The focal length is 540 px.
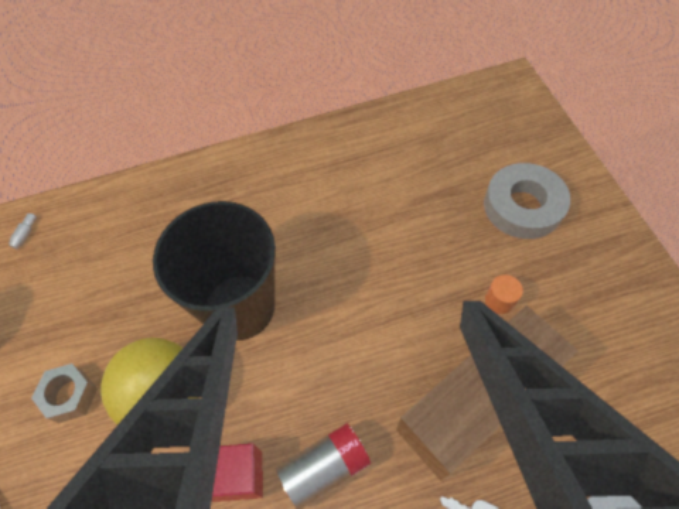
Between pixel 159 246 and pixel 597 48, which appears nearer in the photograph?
pixel 159 246

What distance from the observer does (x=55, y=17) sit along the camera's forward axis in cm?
201.2

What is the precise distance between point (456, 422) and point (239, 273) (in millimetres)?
218

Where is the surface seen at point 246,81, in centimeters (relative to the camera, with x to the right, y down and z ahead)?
(-31.8, -59.2, 181.7)

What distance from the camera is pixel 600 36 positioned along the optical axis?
6.117ft

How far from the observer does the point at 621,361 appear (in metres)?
0.43

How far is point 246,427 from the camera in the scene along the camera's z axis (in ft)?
1.36

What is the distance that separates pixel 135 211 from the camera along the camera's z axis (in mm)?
514

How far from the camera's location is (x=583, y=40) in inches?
73.13

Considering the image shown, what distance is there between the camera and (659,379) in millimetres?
428

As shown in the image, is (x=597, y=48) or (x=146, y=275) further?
(x=597, y=48)

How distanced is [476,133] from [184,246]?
31.4 cm

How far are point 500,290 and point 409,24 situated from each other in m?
1.71

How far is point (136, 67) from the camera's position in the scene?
186.7 cm

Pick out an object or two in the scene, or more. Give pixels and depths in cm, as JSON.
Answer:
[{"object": "ball", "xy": [135, 373], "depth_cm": 36.4}, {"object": "cup", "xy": [219, 263], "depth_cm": 45.2}, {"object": "block", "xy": [238, 474], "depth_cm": 35.8}, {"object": "cap", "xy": [504, 294], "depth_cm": 43.7}, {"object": "battery", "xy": [323, 465], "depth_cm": 37.0}, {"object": "nut", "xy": [55, 385], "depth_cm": 42.4}]

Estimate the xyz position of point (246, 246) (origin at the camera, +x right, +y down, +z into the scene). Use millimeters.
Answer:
(-76, -6, 434)

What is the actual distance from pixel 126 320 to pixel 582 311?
38.6 centimetres

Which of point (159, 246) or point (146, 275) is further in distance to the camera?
point (146, 275)
